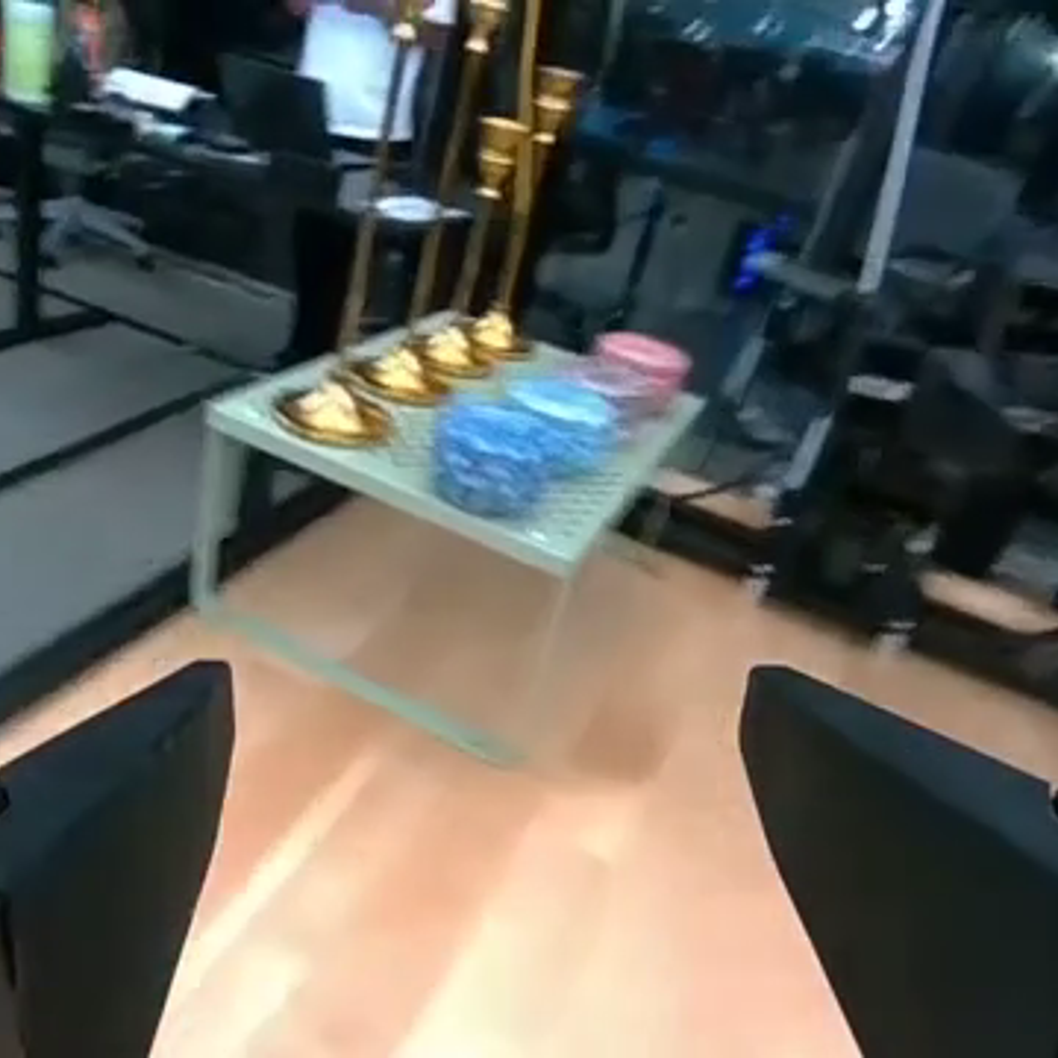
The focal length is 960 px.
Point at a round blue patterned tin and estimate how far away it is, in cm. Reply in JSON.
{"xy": [489, 454], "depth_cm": 46.8}
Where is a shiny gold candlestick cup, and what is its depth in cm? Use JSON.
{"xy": [495, 336], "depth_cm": 69.5}
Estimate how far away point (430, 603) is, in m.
0.65
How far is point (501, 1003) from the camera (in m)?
0.39
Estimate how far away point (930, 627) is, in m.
0.72
